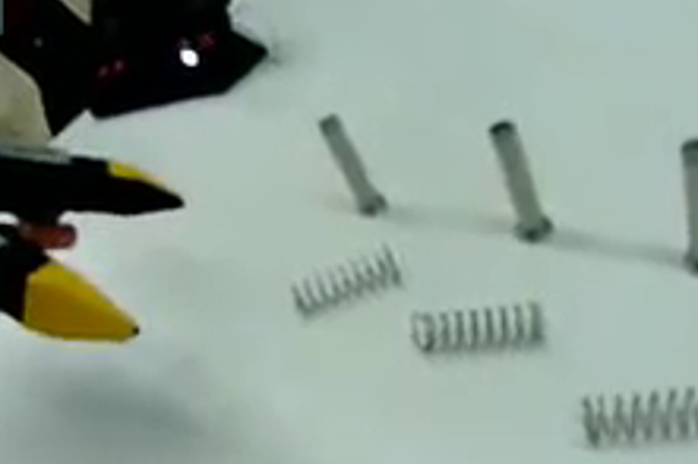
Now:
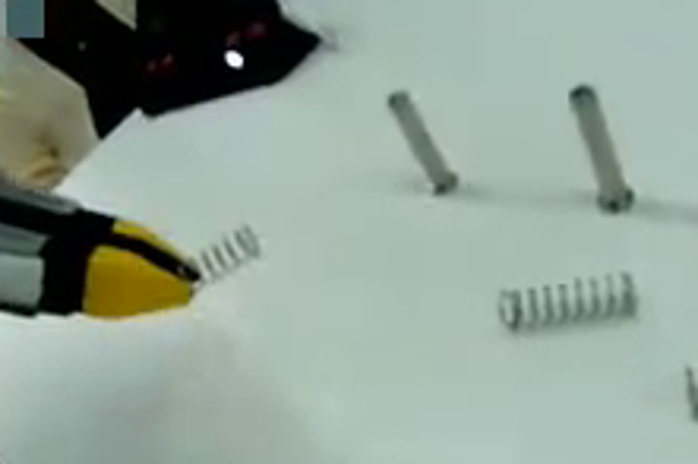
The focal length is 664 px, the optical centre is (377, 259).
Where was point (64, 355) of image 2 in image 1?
[5, 354]
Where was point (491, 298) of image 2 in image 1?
[406, 320]
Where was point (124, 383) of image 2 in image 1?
[61, 385]
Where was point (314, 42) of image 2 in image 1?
[261, 54]
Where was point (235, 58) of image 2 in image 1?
[191, 57]
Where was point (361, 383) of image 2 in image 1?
[281, 396]
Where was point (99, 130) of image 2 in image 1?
[51, 129]
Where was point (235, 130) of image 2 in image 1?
[180, 138]
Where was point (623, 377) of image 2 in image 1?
[526, 402]
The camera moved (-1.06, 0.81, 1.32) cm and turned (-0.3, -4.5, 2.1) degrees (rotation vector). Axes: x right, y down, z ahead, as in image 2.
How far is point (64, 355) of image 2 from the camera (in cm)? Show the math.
Same point in image 1: (5, 354)
Lens distortion: too large to triangulate
Estimated depth: about 40.8 cm
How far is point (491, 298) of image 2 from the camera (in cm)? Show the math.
Same point in image 1: (406, 320)
Lens distortion: small
Corrected for the turn = (406, 320) rotated by (0.3, 4.5, -2.1) degrees = (461, 315)
Disparity in x = 461 - 491 = -30 px
Pixels from centre = 461 - 377 = 84 px
Depth = (focal length * move right - pixels from centre * move ahead) / disparity = (664 * (-1.06) - 84 * 1.32) / (-30) = (-703.84 - 110.88) / (-30) = -814.72 / (-30) = 27.2 cm
